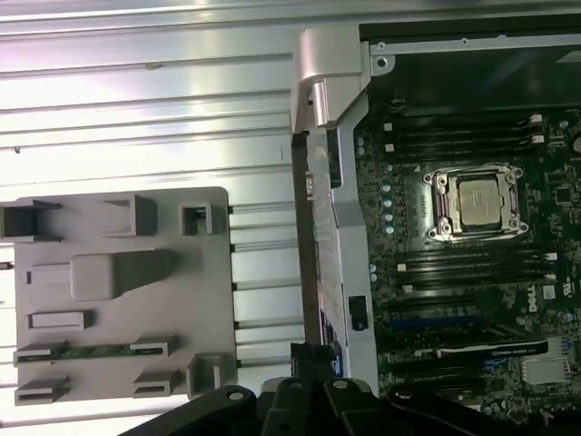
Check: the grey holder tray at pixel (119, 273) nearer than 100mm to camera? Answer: no
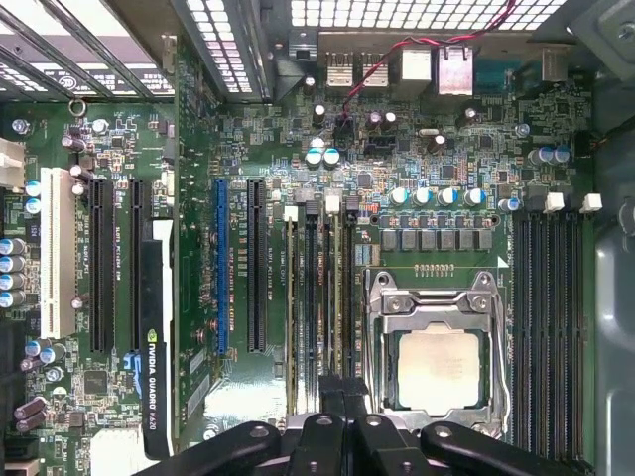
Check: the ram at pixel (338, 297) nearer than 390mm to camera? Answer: yes
